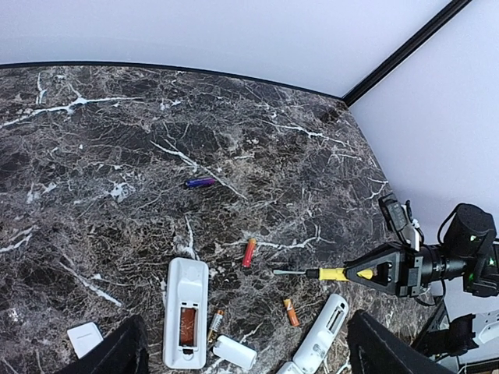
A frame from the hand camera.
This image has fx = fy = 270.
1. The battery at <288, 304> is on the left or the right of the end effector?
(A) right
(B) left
(A) right
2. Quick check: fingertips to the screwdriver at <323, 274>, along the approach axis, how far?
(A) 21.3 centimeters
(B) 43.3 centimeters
(A) 21.3 centimeters
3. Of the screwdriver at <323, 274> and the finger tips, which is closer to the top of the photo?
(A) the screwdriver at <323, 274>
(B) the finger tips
(A) the screwdriver at <323, 274>
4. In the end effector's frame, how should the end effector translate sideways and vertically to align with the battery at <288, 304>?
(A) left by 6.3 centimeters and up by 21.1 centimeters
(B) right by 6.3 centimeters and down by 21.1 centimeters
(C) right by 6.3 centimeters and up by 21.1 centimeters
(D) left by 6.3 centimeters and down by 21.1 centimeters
(B) right by 6.3 centimeters and down by 21.1 centimeters
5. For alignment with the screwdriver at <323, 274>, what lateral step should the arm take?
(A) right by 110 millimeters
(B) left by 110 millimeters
(A) right by 110 millimeters
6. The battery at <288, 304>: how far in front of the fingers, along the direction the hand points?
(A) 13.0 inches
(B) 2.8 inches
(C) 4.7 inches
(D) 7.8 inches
(D) 7.8 inches
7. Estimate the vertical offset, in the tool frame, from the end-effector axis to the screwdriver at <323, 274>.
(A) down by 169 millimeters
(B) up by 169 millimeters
(A) down by 169 millimeters
